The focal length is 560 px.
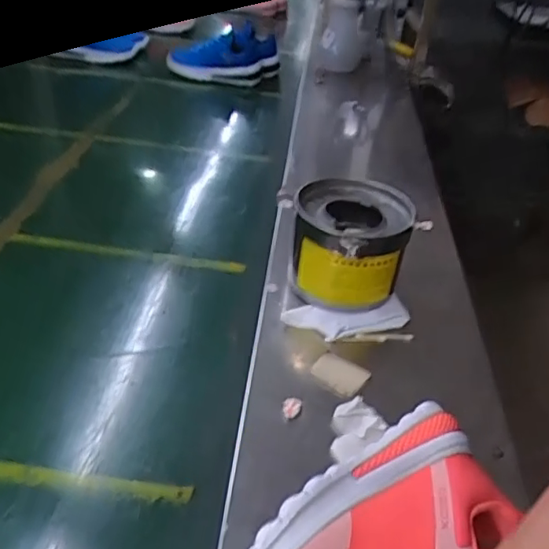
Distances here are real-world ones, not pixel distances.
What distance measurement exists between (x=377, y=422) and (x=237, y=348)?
204 mm

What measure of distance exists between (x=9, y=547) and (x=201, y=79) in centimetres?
111.2

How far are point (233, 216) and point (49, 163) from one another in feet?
1.101

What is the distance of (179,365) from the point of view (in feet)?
2.051

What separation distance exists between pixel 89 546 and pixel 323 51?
1331mm

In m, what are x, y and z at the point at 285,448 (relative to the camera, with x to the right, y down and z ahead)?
(0.010, 0.161, 0.516)

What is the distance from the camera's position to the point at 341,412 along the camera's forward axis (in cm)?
54.7

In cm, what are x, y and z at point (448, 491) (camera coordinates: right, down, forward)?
(13.0, 16.1, 41.6)

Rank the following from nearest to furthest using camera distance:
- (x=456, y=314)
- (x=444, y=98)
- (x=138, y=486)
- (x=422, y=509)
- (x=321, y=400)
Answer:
(x=422, y=509) → (x=138, y=486) → (x=321, y=400) → (x=456, y=314) → (x=444, y=98)

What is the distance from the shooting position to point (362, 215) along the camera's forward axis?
695 mm

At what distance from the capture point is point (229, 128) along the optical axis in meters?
1.355

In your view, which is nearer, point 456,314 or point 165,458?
point 165,458

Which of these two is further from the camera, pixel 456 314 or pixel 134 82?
pixel 134 82

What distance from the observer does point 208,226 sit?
39.25 inches

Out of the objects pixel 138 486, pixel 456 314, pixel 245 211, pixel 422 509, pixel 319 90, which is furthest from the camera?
pixel 319 90

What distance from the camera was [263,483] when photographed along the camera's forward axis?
0.491 metres

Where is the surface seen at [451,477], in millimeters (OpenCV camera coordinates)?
(135, 155, 426)

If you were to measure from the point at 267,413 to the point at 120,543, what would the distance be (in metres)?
0.168

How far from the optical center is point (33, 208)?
80.8 centimetres

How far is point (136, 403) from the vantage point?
22.38 inches

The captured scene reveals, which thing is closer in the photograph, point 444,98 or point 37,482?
point 37,482

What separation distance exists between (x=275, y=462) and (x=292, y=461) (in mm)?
17

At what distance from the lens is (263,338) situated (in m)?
0.609
